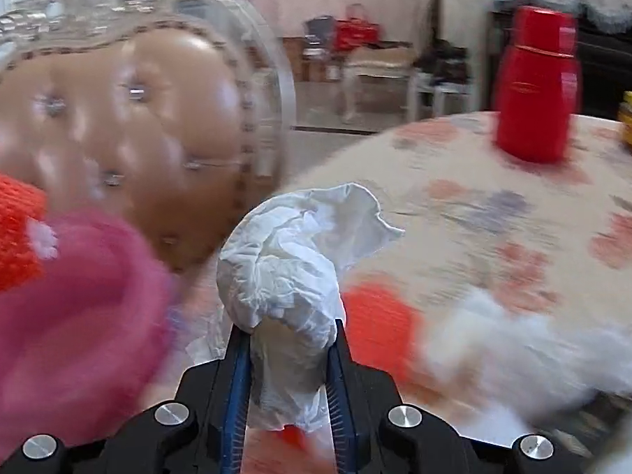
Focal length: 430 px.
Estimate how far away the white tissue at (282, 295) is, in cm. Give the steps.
True size ≈ 3.6 cm
Edges: (217, 269), (337, 318)
Size in pixels = √((337 − 217)² + (318 − 269)²) = 130 px
Distance from the camera = focal length × true size / size in pixels = 430 × 3.6 / 130 = 11.9 cm
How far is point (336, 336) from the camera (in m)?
0.114
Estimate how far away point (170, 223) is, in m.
0.635
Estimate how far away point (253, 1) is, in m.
3.892
